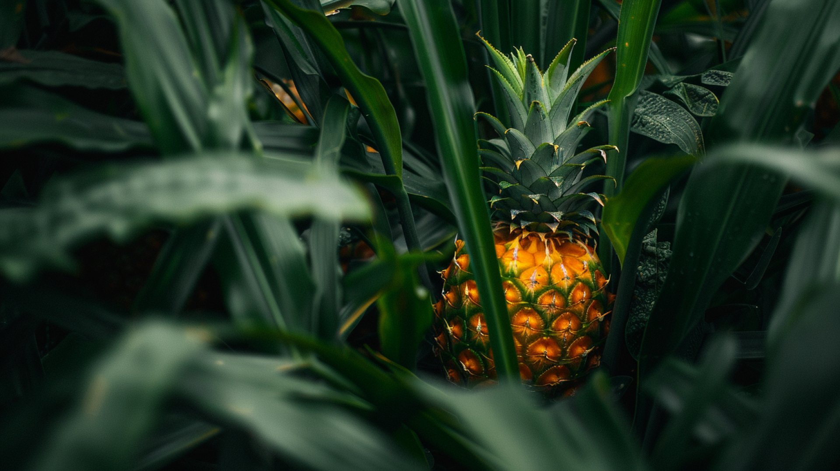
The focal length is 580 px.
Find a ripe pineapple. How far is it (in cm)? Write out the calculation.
Location: (535, 235)
Edge pixels: (523, 379), (570, 41)
Size in the image = sqrt((570 - 523)^2 + (379 - 41)^2) = 341 px
True size ≈ 24.5 cm
Depth = focal length * true size / size in the image = 580 * 24.5 / 341 = 41.7 cm
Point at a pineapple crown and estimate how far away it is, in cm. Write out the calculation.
Location: (543, 144)
Edge pixels: (529, 54), (551, 230)
Size in the image = sqrt((551 - 529)^2 + (230 - 54)^2) = 177 px
True size ≈ 12.7 cm
Depth = focal length * true size / size in the image = 580 * 12.7 / 177 = 41.6 cm
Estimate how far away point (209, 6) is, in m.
0.264
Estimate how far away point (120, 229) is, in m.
0.178
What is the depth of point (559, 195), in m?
0.417
